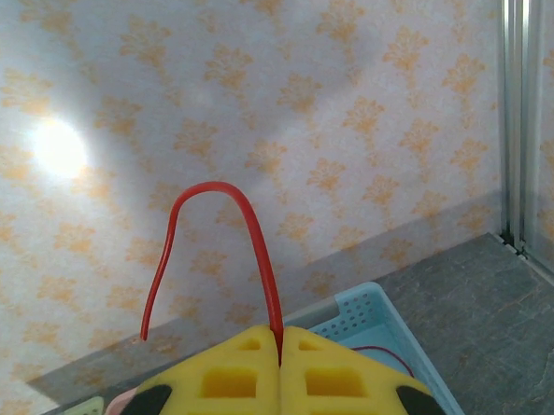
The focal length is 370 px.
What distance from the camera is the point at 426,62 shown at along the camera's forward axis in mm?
465

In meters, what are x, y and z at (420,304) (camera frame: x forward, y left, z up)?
(0.555, -0.221, -0.149)

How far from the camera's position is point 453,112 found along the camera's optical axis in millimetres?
507

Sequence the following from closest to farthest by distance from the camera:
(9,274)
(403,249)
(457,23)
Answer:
(457,23)
(9,274)
(403,249)

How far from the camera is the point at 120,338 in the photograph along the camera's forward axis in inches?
23.80

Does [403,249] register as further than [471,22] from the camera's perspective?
Yes

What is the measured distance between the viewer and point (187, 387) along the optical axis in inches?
2.50

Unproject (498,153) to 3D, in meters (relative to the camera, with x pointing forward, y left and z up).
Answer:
(0.553, -0.341, 0.083)

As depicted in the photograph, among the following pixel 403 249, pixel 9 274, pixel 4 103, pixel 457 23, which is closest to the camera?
pixel 4 103

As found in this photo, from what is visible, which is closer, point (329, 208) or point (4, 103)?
point (4, 103)

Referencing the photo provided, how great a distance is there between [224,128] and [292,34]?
138 millimetres

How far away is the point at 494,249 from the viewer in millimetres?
587

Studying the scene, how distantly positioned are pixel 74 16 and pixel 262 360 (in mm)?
434

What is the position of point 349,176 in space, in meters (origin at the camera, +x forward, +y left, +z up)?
(0.530, -0.106, 0.045)

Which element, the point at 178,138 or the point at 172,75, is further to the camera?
the point at 178,138

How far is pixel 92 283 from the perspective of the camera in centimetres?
54.3

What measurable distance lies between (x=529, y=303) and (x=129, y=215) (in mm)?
563

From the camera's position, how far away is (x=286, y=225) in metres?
0.553

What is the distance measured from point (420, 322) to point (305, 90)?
369 millimetres

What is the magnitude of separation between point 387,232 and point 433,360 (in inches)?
7.92

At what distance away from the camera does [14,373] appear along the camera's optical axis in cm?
59.9

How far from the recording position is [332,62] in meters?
0.445

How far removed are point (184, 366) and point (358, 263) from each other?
56.9 cm
